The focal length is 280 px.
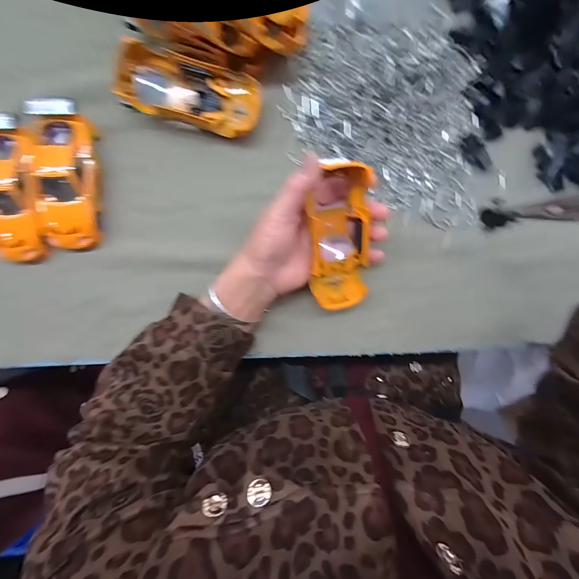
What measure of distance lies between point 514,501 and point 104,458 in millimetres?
293

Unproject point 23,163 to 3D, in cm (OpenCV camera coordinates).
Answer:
(-25.6, -12.1, 27.3)

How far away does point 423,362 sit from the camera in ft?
1.333

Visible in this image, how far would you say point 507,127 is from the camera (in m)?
0.287

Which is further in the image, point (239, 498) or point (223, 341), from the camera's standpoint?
point (223, 341)

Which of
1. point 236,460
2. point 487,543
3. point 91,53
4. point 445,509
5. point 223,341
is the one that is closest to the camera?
point 487,543

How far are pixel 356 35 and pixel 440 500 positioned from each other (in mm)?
388

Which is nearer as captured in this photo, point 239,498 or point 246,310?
point 239,498

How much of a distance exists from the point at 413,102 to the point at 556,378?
0.907 feet

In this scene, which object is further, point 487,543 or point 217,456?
point 217,456

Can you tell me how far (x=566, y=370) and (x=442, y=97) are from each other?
0.268 meters

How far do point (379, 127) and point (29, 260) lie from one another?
1.239ft

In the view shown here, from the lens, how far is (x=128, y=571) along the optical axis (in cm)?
15.8

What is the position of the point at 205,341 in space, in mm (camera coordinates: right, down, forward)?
(-74, 46, 249)

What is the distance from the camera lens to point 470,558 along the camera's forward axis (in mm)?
157

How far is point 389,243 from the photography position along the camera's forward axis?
293mm

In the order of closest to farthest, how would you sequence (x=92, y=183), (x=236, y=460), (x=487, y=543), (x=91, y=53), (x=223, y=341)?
1. (x=487, y=543)
2. (x=236, y=460)
3. (x=223, y=341)
4. (x=92, y=183)
5. (x=91, y=53)

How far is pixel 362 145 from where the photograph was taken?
0.275m

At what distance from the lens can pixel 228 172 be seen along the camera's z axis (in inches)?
12.09

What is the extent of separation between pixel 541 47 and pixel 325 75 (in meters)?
0.195

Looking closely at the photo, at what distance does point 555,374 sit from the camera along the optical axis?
0.787 feet

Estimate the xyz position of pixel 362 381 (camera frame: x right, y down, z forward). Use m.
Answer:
(0.092, 0.115, 0.356)

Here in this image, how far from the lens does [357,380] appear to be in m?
0.355
